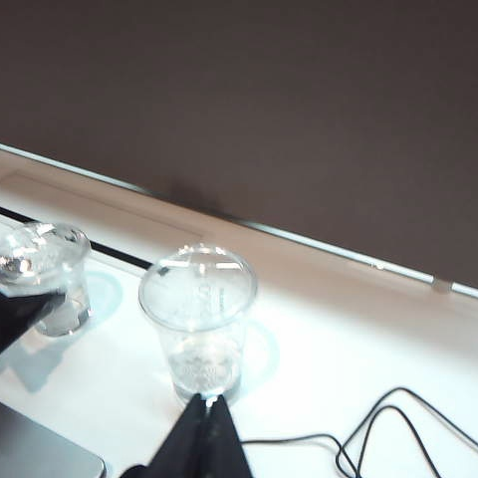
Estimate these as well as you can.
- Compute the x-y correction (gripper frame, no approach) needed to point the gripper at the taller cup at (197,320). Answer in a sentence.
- It's 37 mm to the left and 149 mm down in the gripper's frame.
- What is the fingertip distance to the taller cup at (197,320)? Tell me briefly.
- 247 mm away.
